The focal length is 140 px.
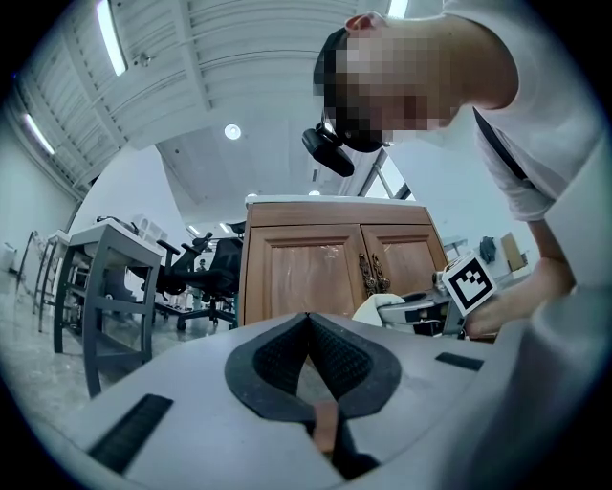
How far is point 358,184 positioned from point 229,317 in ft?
21.908

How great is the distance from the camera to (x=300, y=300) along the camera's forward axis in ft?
0.953

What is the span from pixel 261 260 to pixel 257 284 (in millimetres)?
54

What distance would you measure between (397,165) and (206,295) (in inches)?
185.58

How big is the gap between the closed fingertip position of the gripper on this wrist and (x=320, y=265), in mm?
216

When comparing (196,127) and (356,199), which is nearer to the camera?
(356,199)

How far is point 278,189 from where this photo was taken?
684.0 cm

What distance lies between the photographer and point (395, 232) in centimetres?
37.1

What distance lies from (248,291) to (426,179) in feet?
12.355

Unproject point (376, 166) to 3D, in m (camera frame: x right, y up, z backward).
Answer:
(2.678, 2.953, -4.866)

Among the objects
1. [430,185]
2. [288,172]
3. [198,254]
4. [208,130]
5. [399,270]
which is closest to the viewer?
[399,270]

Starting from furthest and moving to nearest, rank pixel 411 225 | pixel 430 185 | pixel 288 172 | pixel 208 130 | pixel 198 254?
1. pixel 288 172
2. pixel 208 130
3. pixel 430 185
4. pixel 198 254
5. pixel 411 225

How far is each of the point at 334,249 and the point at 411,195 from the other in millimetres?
4468

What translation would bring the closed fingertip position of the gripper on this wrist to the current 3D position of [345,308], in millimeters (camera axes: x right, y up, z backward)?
(74, -86, -173)

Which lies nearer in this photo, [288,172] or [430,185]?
[430,185]

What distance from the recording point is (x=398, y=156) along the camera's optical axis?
3146 mm

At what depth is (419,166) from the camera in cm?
254.9

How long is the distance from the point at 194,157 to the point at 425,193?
8020 millimetres

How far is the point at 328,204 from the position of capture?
1.296 feet

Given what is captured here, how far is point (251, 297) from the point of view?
0.278m

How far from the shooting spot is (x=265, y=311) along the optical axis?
0.889 feet

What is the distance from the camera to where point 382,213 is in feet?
1.301

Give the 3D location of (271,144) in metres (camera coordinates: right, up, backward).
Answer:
(-1.349, 3.711, -4.790)

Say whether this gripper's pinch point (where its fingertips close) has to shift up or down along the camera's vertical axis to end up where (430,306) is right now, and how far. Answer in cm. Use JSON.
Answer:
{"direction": "down", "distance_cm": 3.9}

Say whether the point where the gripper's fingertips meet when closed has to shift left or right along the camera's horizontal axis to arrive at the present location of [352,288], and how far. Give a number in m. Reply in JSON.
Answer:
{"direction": "right", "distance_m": 0.092}

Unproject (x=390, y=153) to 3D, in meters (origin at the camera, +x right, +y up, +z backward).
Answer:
(2.400, 2.551, -3.405)

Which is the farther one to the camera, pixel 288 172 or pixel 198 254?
pixel 288 172
